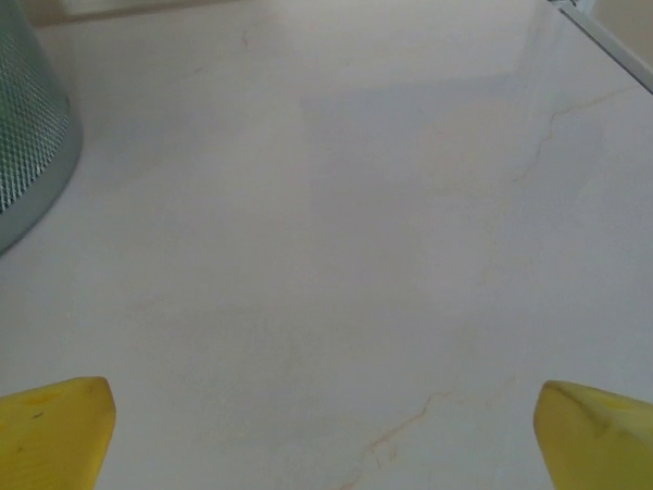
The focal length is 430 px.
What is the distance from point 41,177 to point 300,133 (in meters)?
0.142

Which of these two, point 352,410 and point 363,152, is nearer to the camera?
point 352,410

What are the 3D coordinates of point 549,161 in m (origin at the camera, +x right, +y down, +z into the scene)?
(0.117, -0.044, 0.225)

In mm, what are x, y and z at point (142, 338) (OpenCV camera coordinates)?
(-75, 38, 173)

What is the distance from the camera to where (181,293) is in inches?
7.31

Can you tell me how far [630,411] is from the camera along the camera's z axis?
0.077 metres

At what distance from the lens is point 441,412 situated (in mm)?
149

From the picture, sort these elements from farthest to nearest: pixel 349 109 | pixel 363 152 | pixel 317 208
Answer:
pixel 349 109 > pixel 363 152 > pixel 317 208

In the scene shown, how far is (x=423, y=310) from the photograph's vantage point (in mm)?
175

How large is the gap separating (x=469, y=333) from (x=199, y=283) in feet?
0.380

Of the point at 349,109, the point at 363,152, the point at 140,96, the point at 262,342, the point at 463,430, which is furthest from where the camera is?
the point at 140,96

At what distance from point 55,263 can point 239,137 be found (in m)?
0.118

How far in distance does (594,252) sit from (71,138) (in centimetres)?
27.8

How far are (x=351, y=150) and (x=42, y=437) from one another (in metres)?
0.198

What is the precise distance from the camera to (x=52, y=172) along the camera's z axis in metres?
0.227

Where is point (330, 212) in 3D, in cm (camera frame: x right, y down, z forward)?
(0.2, -1.6, 21.0)

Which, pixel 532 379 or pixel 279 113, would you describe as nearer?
pixel 532 379

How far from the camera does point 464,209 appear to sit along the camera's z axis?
0.207 metres

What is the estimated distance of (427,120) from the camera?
0.252 m

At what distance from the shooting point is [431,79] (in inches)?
10.97

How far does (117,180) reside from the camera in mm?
234

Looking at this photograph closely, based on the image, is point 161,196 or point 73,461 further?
point 161,196

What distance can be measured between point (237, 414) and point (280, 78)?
0.222m
